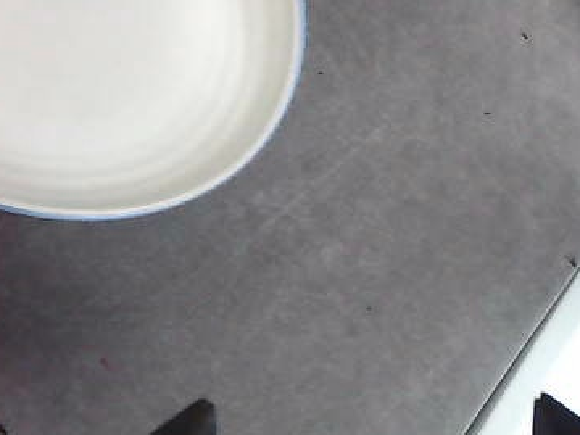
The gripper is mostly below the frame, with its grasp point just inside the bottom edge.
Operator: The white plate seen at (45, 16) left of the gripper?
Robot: yes
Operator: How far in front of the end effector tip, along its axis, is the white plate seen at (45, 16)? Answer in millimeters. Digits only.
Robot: 204
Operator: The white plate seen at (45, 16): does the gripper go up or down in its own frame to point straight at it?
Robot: up
